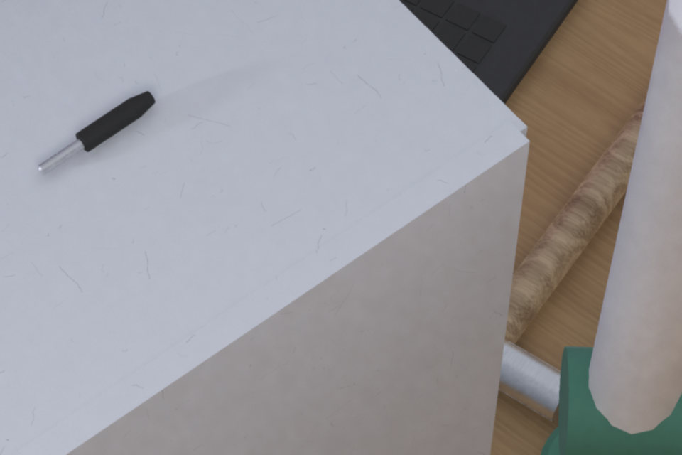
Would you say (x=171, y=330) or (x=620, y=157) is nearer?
(x=171, y=330)

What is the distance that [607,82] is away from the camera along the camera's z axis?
1262 millimetres

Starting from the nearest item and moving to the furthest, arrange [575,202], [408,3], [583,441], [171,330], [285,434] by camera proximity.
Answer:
[171,330]
[285,434]
[583,441]
[575,202]
[408,3]

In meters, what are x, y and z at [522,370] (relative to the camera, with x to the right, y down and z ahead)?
(0.102, 0.080, 1.125)

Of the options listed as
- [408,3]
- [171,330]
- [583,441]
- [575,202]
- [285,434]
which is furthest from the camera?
[408,3]

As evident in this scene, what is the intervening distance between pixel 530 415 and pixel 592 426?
0.15m

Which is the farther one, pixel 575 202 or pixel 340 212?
pixel 575 202

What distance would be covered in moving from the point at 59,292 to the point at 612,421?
0.41 m

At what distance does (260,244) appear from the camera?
0.67 meters

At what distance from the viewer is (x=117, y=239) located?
66.9 cm

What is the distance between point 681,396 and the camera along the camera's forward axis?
3.247 feet

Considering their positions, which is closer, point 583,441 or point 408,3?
point 583,441

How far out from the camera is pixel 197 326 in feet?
2.14

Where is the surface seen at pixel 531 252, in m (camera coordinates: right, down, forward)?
(0.111, 0.015, 1.172)

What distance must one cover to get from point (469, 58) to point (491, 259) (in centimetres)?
53.0

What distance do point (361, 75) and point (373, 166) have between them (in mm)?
39

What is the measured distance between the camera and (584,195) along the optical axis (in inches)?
46.78

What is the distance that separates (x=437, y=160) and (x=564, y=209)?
51.2 centimetres

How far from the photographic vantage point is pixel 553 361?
115.8cm

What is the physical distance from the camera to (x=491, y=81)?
1.25m

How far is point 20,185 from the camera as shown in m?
0.68

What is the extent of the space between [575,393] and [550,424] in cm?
14.8

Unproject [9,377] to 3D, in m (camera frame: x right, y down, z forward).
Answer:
(-0.106, 0.048, 0.642)
